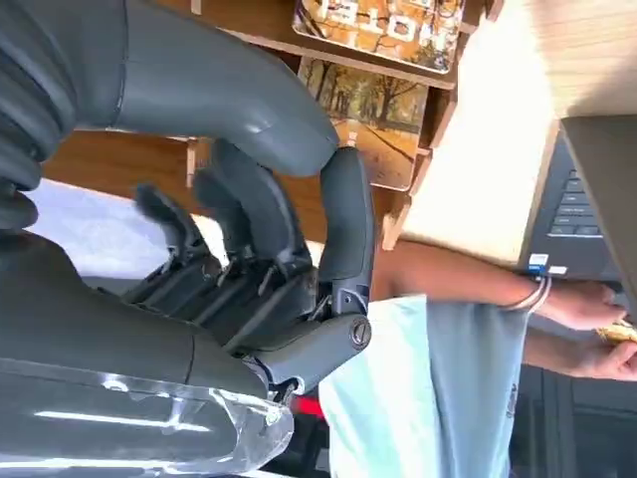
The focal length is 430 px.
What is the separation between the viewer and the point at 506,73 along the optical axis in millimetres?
274

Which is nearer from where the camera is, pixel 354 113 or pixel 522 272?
pixel 354 113

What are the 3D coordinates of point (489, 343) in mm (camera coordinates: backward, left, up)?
(-480, -193, -118)

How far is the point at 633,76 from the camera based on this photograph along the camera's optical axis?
258mm

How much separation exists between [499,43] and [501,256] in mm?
287

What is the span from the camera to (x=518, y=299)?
485mm

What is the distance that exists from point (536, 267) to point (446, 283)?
10.2 centimetres

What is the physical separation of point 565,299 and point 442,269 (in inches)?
5.88

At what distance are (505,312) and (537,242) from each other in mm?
108

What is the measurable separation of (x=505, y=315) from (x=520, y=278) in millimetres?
46

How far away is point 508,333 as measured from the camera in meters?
0.49

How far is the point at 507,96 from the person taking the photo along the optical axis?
0.950 feet

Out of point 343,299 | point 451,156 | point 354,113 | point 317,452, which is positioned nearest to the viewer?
point 343,299

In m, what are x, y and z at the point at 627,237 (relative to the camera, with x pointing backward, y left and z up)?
(-0.177, -0.130, 0.001)

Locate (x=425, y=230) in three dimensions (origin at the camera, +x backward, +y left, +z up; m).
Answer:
(-0.468, -0.117, 0.009)

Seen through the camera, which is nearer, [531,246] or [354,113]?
[354,113]

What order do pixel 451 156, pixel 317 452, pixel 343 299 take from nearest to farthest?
pixel 343 299, pixel 451 156, pixel 317 452

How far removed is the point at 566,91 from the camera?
0.907 ft

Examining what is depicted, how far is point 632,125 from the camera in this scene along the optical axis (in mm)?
268

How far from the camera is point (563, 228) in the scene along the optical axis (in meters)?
0.39

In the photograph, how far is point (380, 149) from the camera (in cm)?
17.0

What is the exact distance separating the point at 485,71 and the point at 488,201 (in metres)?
0.15

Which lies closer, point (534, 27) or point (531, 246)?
point (534, 27)
